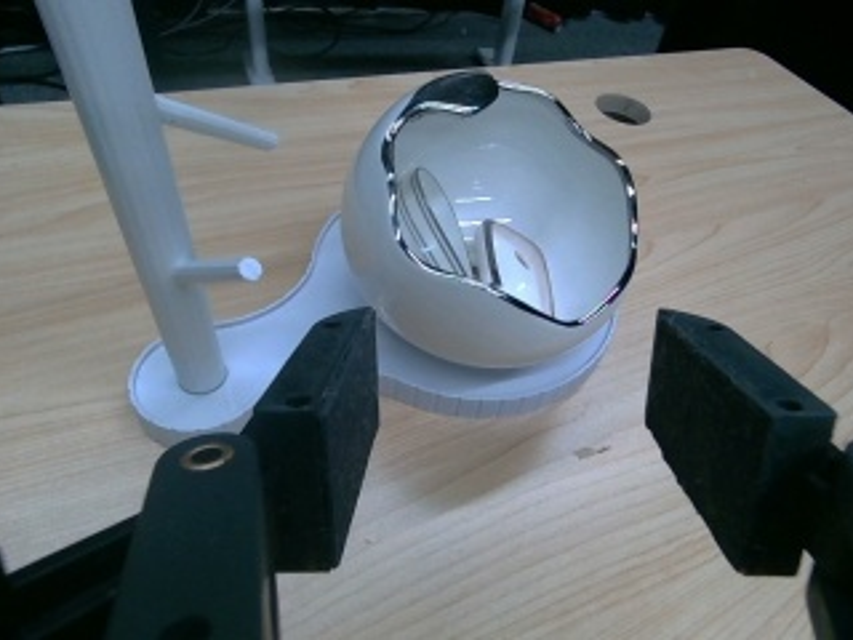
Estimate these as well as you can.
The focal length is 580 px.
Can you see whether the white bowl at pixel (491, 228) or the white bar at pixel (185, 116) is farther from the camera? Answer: the white bowl
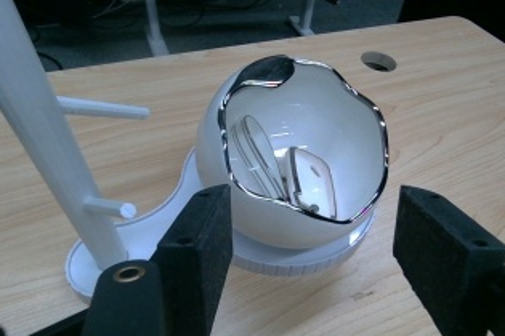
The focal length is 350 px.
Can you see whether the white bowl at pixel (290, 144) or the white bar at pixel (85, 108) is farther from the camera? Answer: the white bowl
